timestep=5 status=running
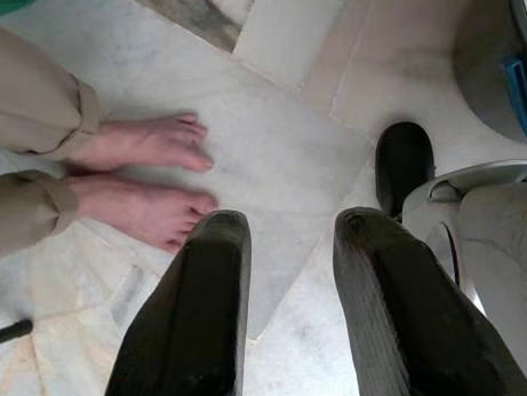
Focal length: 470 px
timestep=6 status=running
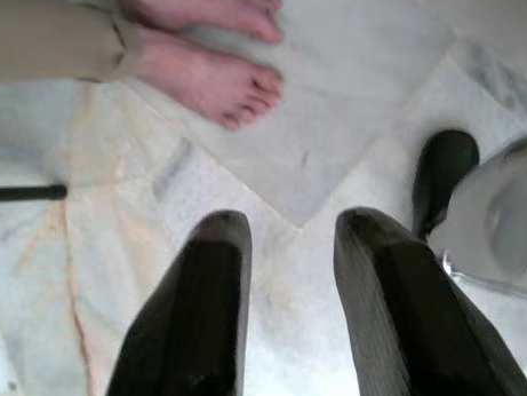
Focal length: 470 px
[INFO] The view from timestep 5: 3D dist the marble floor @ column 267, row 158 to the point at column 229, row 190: 7.1 centimetres
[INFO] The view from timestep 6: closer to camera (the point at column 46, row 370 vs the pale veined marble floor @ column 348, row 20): the pale veined marble floor @ column 348, row 20
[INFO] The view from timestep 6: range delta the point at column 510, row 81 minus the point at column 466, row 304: 50.8 centimetres
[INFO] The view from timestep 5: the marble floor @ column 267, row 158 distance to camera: 63.4 centimetres
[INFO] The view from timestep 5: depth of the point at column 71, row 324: 70.2 centimetres
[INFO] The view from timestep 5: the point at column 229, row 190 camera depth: 64.5 centimetres
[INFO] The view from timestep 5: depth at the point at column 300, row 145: 62.6 centimetres
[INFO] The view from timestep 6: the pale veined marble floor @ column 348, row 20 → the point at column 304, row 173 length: 20.9 centimetres
